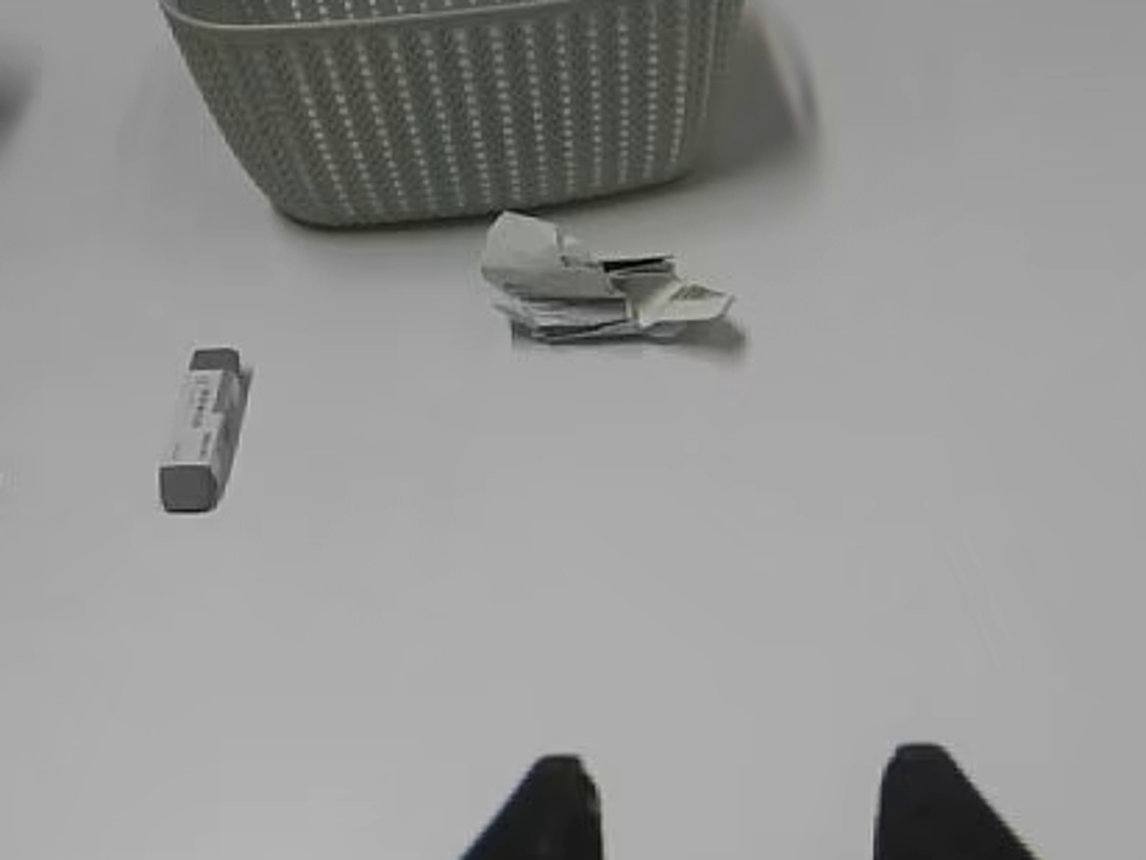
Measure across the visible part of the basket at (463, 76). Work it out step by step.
True size: about 17.8 cm
Opposite edges: (204, 94), (713, 94)
Apparent size = 713 - 204 = 509 px
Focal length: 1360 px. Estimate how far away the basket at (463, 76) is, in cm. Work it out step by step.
Distance from the camera = focal length * true size / apparent size = 1360 * 17.8 / 509 = 47.6 cm
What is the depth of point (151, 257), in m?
0.513
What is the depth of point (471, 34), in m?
0.460
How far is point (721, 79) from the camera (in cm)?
51.7
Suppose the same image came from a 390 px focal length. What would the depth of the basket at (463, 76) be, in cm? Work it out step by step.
Distance from the camera = focal length * true size / apparent size = 390 * 17.8 / 509 = 13.6 cm
